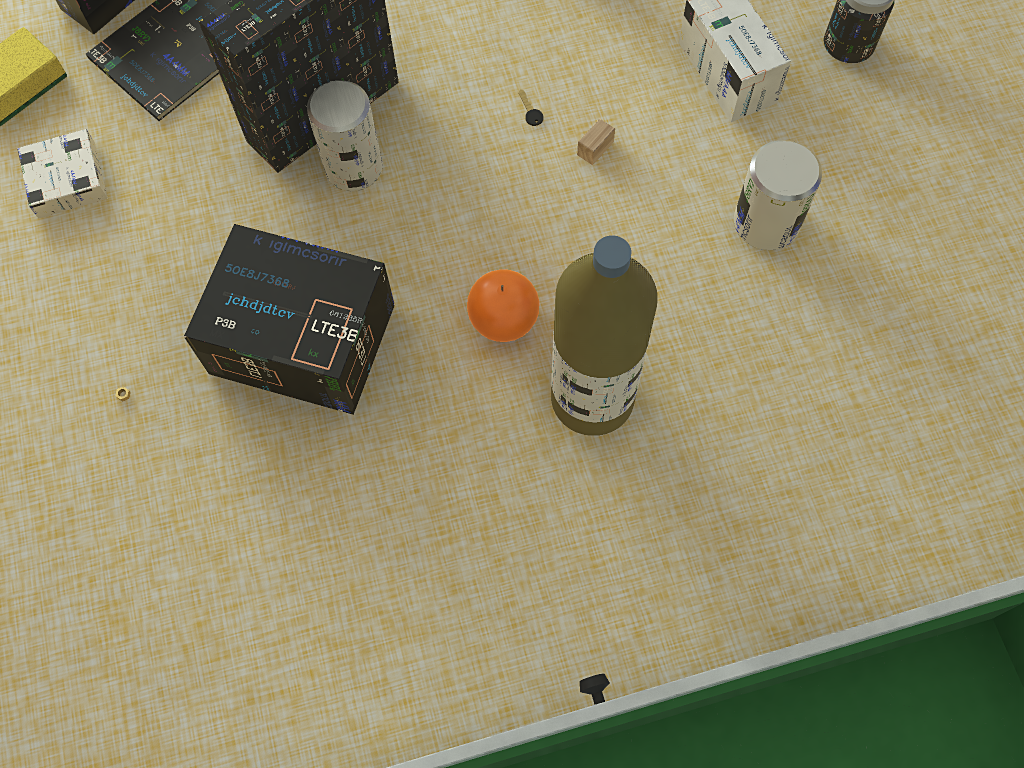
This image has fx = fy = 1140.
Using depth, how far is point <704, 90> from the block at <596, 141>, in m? 0.16m
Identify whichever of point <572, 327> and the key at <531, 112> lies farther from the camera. the key at <531, 112>
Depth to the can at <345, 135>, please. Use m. 1.19m
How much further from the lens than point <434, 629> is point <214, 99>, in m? 0.24m
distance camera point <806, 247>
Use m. 1.26m
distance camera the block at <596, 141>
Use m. 1.28m
